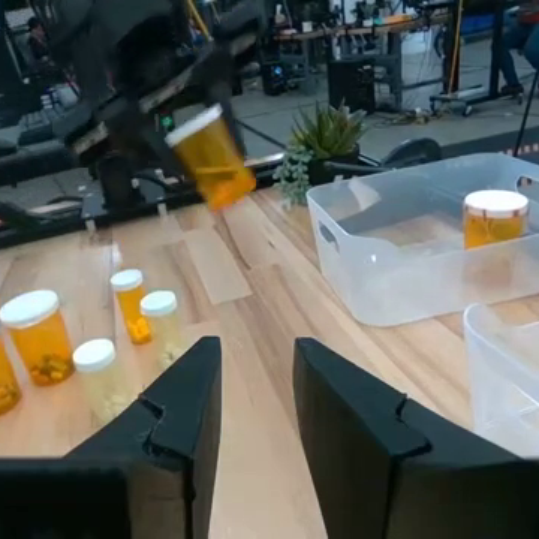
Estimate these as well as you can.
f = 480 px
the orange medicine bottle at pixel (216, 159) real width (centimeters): 4.0
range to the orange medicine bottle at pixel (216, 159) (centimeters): 34.5
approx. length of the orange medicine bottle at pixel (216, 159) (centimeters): 6.6
